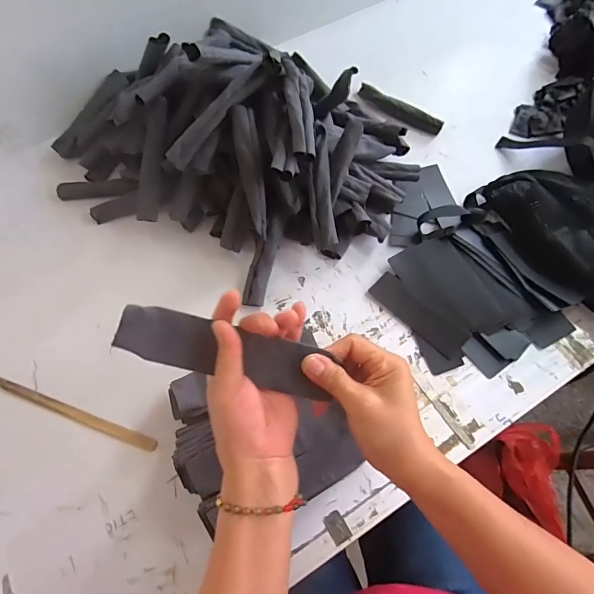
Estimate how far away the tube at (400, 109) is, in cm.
77.6
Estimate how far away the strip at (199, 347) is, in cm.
34.0
